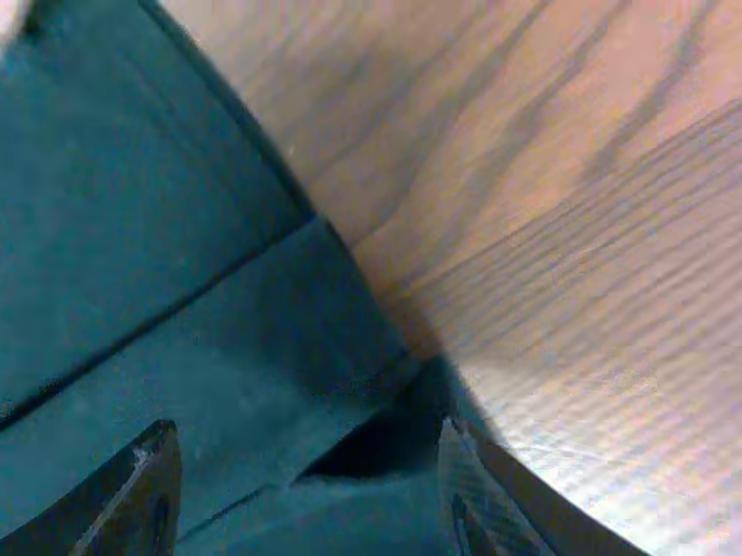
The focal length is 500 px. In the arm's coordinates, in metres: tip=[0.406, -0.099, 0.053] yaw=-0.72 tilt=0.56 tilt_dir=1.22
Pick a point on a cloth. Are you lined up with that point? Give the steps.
Cloth: pixel (93, 278)
Where the gripper would land: (348, 408)
Gap right in the image ≈ -0.088 m
Gap up in the image ≈ 0.040 m
Image right, in the arm's axes = (cos(yaw), sin(yaw)) = (cos(-0.72), sin(-0.72)) = (0.752, -0.659)
Image up, in the arm's axes = (-sin(yaw), cos(yaw)) = (0.659, 0.752)
Move = gap right * image right + gap up * image up = -0.088 * (0.752, -0.659) + 0.040 * (0.659, 0.752) = (-0.040, 0.088) m
New position = tip + move = (0.406, -0.099) + (-0.040, 0.088) = (0.366, -0.011) m
Length of the move = sqrt((-0.040)^2 + 0.088^2) = 0.097 m
Lined up (within 0.02 m)? 0.097 >= 0.02, so no
